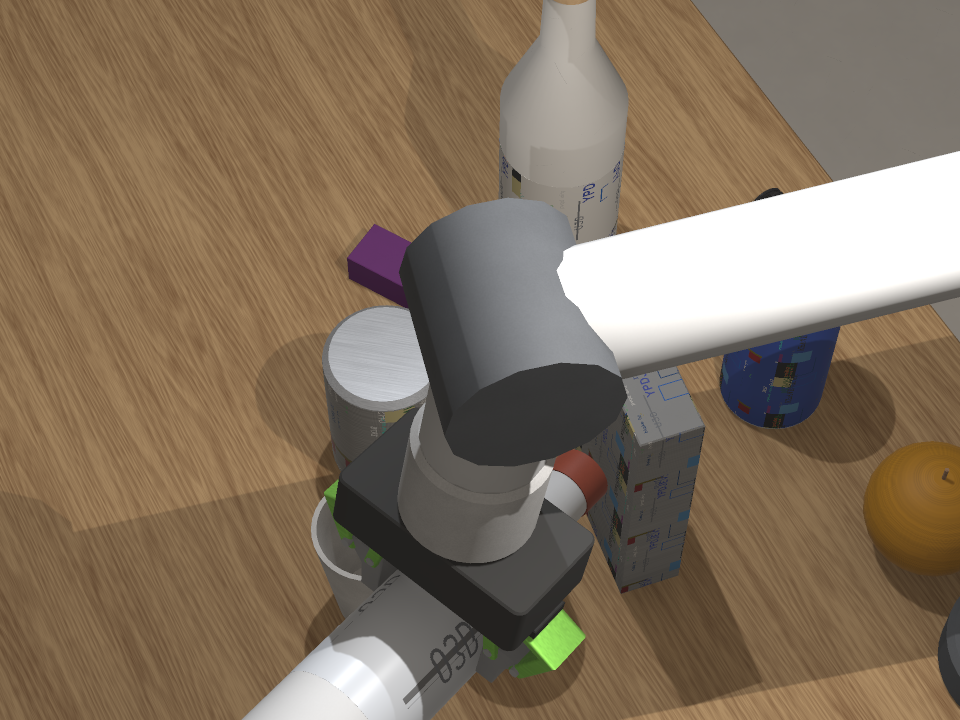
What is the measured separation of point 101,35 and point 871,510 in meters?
0.657

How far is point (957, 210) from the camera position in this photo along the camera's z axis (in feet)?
2.515

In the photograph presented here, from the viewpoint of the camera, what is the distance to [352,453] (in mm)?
1240

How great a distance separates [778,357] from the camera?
1.226 metres

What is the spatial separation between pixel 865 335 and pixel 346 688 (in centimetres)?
56.4

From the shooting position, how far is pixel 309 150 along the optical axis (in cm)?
142.2

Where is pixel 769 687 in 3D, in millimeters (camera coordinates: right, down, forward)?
(171, 193, 1206)

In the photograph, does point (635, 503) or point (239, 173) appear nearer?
point (635, 503)

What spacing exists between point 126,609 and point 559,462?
35.0 cm

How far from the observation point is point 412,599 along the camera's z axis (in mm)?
930

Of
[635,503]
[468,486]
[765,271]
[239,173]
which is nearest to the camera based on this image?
[765,271]

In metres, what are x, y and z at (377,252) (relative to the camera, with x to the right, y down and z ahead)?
(-0.067, -0.071, 1.345)

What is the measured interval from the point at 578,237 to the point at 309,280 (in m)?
0.203

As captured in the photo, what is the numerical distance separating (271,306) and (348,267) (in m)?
0.057

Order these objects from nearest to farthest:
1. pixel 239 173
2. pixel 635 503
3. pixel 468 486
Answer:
pixel 468 486 < pixel 635 503 < pixel 239 173

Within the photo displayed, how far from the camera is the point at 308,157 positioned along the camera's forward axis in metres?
1.418

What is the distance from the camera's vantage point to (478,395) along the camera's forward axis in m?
0.751

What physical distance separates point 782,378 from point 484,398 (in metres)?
0.524

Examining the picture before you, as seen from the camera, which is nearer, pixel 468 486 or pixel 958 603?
pixel 468 486

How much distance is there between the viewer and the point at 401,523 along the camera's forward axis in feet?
2.881

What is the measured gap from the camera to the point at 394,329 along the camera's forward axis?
3.970 feet

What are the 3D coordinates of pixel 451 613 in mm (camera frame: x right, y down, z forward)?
(-13, 115, 930)
